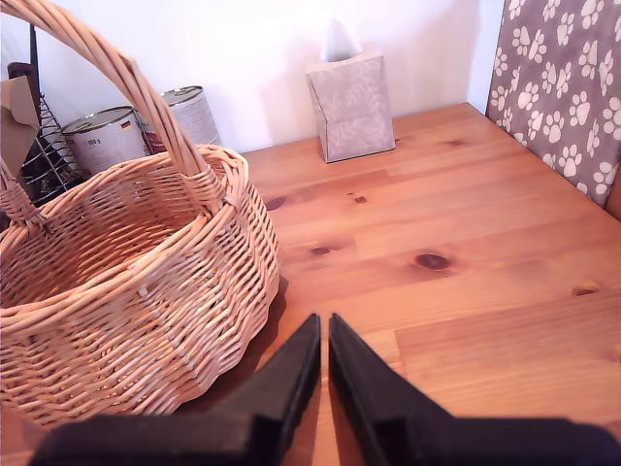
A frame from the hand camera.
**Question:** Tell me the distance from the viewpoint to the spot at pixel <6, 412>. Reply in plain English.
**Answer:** Depth: 324 millimetres.

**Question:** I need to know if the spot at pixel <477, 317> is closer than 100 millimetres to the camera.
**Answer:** no

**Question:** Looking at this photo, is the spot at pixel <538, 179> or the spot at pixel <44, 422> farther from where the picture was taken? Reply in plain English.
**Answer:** the spot at pixel <538, 179>

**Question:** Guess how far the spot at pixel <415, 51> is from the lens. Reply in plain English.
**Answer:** The camera is 659 millimetres from the spot at pixel <415, 51>.

